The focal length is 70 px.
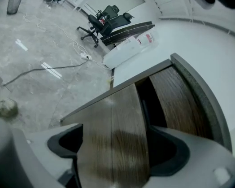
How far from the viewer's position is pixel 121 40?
6.170ft

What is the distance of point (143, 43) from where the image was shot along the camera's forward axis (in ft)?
3.515

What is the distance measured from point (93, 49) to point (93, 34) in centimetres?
39.3

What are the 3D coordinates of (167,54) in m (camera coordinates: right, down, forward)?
(0.742, -0.583, 0.787)

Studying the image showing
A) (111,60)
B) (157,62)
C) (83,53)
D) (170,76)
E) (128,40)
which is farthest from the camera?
(111,60)

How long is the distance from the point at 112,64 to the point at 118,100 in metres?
1.487

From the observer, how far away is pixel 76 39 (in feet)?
3.003

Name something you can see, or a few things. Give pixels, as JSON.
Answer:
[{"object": "dark brown wood-grain cabinet door", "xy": [113, 121]}]

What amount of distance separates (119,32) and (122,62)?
1281 millimetres

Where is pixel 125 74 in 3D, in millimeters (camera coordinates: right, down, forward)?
(146, -336, 1144)

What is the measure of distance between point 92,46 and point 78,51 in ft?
1.774

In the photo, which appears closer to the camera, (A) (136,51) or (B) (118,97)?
(B) (118,97)

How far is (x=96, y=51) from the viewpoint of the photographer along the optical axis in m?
1.369

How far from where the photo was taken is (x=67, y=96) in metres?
0.601

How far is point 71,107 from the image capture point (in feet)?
1.996

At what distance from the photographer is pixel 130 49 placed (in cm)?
115.2

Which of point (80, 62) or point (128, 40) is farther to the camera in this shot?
point (128, 40)

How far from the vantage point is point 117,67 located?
1.446m
